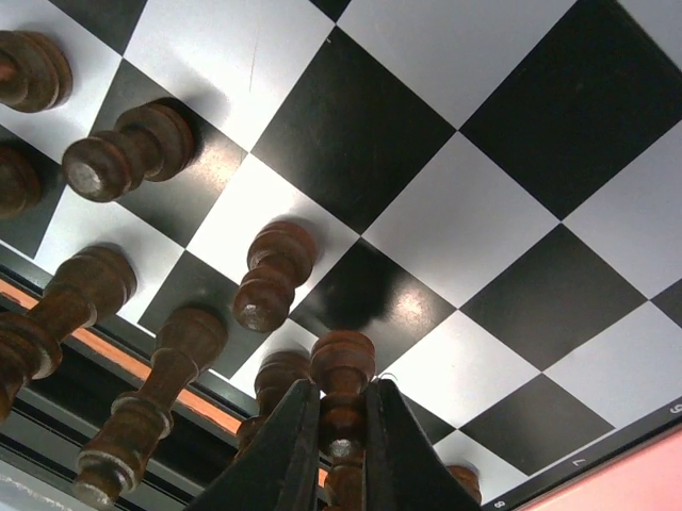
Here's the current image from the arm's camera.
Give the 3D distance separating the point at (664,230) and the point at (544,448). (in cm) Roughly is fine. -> approx 7 cm
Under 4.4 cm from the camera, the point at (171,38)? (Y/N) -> N.
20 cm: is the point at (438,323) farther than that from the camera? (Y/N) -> N.
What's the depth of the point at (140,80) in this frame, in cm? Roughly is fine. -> Maybe 9 cm.
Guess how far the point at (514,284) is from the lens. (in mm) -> Looks like 100 mm.
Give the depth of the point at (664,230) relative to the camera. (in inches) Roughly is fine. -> It's about 4 in away.
